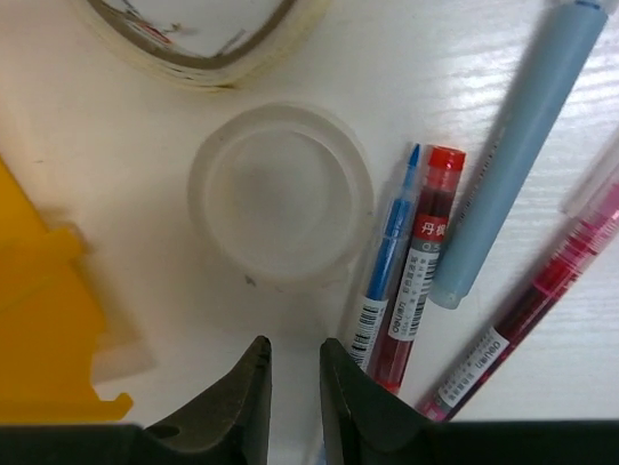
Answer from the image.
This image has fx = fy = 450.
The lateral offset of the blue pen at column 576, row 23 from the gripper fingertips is 2.6 in to the right.
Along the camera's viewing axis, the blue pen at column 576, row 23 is 4.1 in out.
